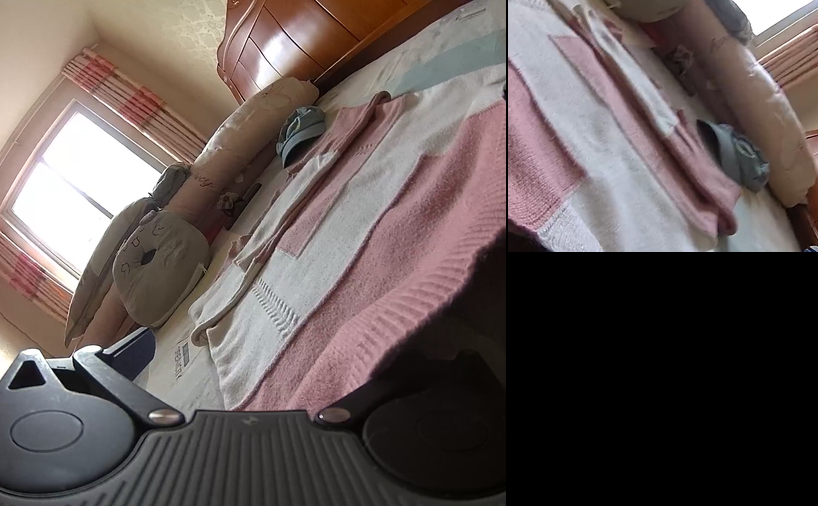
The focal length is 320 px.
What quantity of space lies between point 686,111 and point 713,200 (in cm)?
32.1

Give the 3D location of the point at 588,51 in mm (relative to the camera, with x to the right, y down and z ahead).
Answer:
(-87, -88, 366)

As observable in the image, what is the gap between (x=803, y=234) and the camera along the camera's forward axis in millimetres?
927

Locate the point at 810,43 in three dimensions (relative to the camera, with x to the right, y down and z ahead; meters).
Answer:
(1.152, -0.698, 2.351)

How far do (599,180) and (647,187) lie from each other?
0.072m

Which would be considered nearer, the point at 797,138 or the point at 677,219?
the point at 677,219

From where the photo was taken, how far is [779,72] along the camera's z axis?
2.452 m

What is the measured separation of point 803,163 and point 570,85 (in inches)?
36.27

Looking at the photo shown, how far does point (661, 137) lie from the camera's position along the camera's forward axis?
0.389 meters

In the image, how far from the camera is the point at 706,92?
0.975 m

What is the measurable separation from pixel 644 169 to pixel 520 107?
14.2cm

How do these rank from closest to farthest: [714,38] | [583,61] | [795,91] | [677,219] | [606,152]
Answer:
[606,152] < [677,219] < [583,61] < [714,38] < [795,91]

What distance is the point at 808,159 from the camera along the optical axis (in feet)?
3.365

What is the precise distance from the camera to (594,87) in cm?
31.7

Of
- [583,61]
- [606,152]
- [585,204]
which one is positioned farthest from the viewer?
[583,61]

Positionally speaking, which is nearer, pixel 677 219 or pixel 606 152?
pixel 606 152

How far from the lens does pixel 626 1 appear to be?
70.8cm

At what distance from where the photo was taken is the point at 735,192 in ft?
1.640

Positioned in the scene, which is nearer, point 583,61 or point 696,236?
point 696,236

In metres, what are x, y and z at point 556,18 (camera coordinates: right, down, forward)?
(-0.129, -0.131, 0.361)

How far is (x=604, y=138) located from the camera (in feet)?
0.907

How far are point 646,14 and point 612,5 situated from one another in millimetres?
97

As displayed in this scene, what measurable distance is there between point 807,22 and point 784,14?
0.218m
